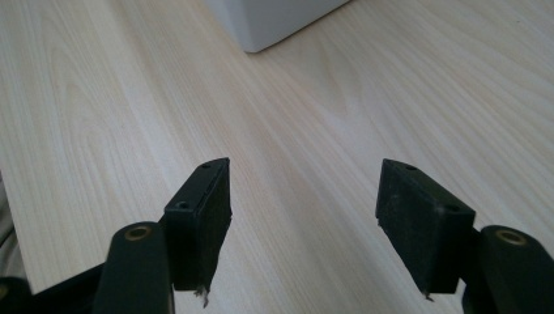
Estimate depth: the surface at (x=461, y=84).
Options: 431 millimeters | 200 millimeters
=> 200 millimeters
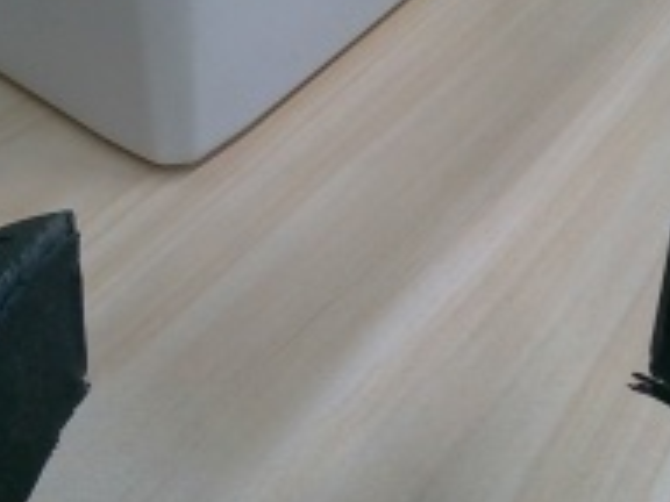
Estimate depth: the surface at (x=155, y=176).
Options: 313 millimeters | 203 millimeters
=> 203 millimeters
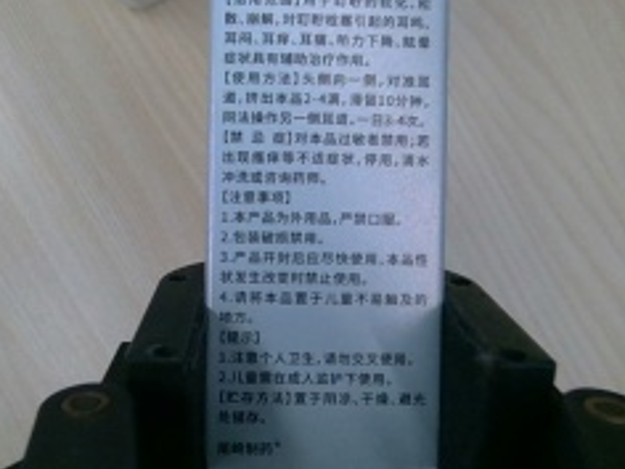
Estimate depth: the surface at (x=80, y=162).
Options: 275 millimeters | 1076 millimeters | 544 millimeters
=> 275 millimeters
